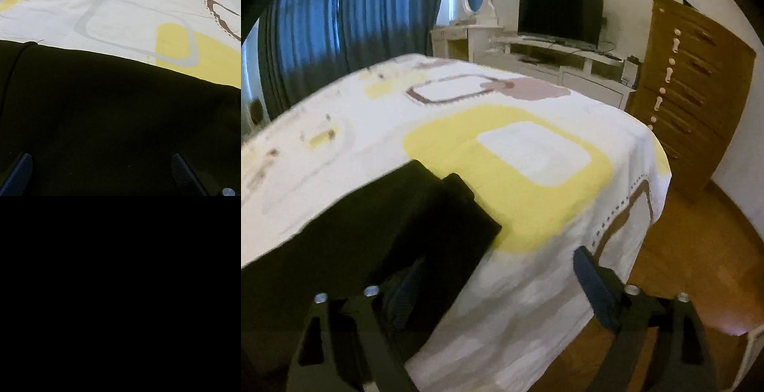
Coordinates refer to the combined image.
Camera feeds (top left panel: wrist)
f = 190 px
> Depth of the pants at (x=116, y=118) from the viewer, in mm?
120 millimeters
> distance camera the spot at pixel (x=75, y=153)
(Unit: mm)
106 millimeters
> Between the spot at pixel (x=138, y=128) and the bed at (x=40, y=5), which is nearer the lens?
the spot at pixel (x=138, y=128)
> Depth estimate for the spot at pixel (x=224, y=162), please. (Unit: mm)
127 millimeters
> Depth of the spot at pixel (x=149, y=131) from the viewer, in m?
0.122 meters
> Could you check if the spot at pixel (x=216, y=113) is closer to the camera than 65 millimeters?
nope
